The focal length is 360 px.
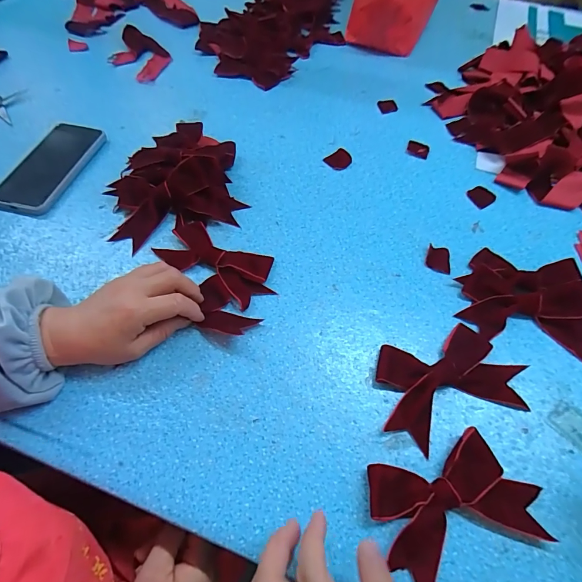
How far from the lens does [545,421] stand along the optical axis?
12.89 inches

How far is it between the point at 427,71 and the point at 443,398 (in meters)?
0.607

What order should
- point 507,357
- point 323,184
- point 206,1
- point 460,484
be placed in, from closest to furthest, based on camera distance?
point 460,484 → point 507,357 → point 323,184 → point 206,1

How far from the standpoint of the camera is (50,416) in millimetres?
319

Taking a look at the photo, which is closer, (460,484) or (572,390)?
(460,484)

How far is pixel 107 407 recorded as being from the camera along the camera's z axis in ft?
1.065

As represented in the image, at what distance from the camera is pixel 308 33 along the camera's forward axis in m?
0.699

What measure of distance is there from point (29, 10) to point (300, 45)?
569 millimetres

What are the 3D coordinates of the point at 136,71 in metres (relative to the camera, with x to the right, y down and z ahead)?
(-0.275, -0.392, 0.637)

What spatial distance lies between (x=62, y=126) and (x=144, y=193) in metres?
0.205

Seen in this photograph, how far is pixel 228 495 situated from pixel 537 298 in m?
0.362

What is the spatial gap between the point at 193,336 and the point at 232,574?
25.1 cm

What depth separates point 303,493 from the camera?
0.292 metres

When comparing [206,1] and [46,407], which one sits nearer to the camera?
[46,407]

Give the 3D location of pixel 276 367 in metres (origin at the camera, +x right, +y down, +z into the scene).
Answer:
(-0.015, 0.075, 0.350)

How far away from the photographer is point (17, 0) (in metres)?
0.746

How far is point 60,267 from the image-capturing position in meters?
0.407

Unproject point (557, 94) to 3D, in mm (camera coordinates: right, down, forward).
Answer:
(416, -308, 559)

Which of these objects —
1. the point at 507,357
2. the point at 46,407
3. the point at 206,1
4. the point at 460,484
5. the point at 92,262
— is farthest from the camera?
the point at 206,1

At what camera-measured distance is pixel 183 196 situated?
1.431ft

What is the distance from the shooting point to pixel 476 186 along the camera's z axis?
49.6 centimetres

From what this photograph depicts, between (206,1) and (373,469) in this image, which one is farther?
(206,1)

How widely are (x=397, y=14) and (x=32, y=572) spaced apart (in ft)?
2.741
